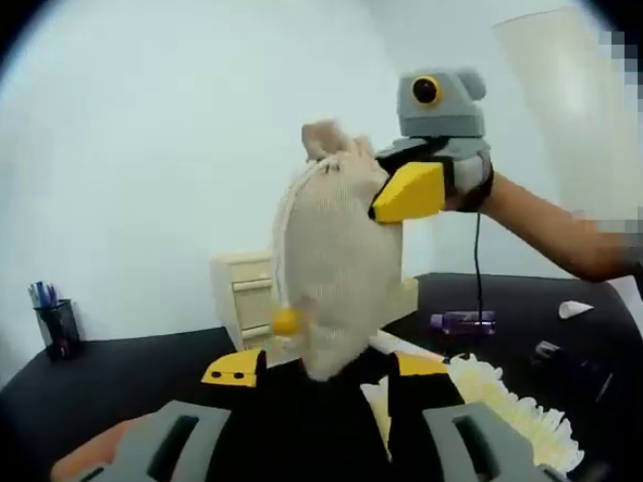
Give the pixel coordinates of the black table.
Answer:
[132,369]

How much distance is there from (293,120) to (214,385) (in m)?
0.59

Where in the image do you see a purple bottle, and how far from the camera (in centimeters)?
(460,320), 28.6 centimeters

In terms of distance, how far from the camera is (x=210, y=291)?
42.2 centimetres

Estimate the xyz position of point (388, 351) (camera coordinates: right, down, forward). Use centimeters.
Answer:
(8.7, 14.2, 26.3)

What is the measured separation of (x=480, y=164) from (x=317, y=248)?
0.12 meters

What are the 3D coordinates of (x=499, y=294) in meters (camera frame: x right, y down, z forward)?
(0.425, 0.122, 0.415)

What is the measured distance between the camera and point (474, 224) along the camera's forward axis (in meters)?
0.65

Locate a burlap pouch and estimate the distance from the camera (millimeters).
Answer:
(336, 273), 94 millimeters

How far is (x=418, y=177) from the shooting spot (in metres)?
0.10

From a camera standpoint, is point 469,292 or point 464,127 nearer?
point 464,127

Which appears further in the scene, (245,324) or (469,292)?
(469,292)

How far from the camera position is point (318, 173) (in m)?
0.10

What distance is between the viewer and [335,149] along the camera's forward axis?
0.10 meters

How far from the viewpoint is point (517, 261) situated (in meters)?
0.52

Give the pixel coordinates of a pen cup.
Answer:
[56, 324]

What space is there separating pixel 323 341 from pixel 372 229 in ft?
0.18

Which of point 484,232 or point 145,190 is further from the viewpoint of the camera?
point 484,232

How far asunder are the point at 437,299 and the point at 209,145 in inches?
24.26

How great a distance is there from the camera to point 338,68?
618 mm

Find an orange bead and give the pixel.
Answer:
(285,321)

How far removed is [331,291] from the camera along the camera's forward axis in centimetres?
9.4
